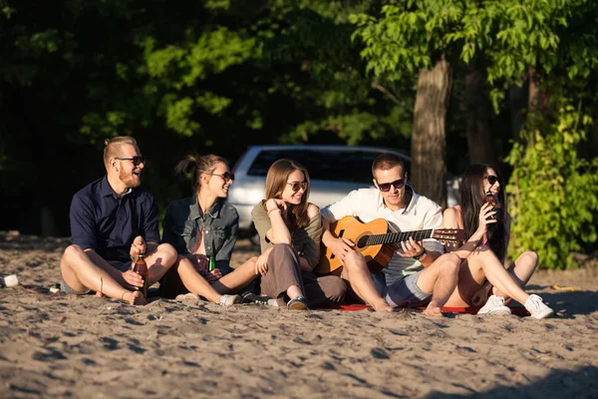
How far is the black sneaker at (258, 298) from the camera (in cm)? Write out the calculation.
Edges: (241, 295), (271, 299)
Actual span across the line of sight ≈ 22.2 cm
Apparent span = √((271 − 241)² + (299 − 295)²) = 30 px
Focal length ≈ 1030 px
Distance = focal length × actual span ÷ apparent span = 1030 × 22.2 ÷ 30 = 762.2 cm
